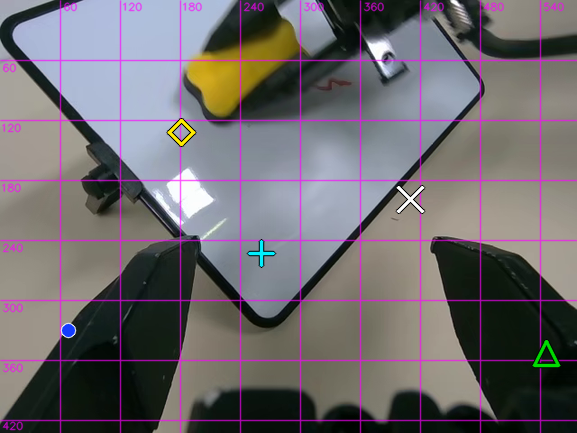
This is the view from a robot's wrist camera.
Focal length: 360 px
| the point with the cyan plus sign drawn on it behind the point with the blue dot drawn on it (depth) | 12.5 cm. |
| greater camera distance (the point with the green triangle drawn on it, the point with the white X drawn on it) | The point with the white X drawn on it. |
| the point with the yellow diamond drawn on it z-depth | 18.5 cm. |
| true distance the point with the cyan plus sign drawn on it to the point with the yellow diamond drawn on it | 7.5 cm. |
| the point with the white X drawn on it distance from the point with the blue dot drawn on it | 21.5 cm. |
